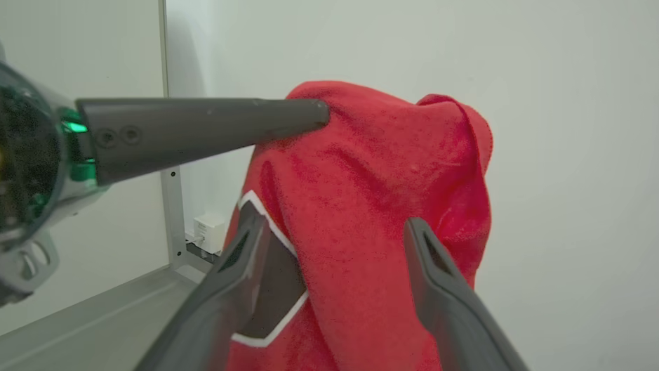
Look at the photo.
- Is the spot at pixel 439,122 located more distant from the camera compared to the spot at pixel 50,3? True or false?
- False.
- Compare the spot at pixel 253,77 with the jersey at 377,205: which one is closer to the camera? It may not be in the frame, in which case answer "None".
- The jersey at 377,205.
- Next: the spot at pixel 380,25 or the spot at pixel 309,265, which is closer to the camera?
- The spot at pixel 309,265.
